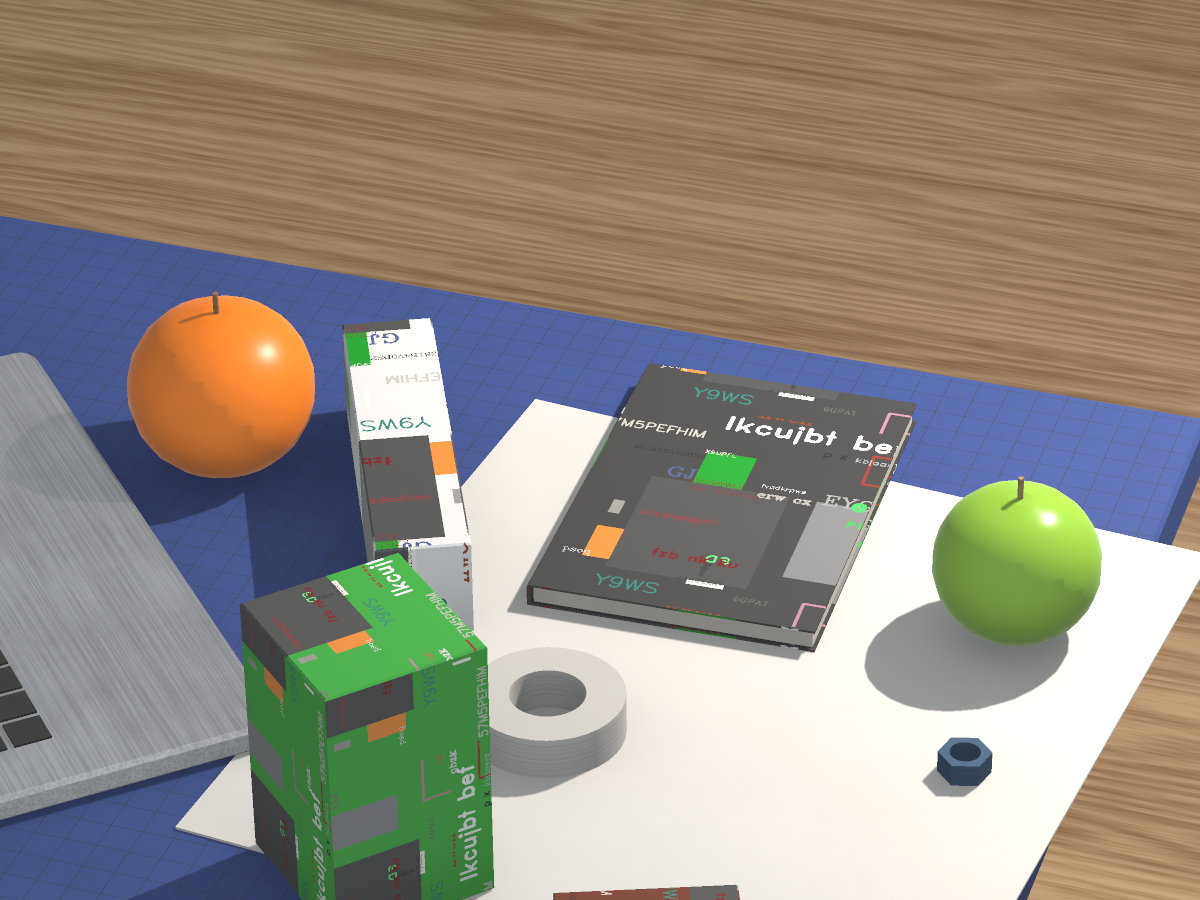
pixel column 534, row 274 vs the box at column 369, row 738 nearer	box at column 369, row 738
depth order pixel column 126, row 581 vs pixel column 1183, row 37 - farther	pixel column 1183, row 37
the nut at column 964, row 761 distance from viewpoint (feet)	5.8
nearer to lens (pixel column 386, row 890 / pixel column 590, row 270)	pixel column 386, row 890
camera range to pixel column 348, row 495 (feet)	6.4
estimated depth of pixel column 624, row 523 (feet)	6.3
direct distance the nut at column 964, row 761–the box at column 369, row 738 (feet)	0.9
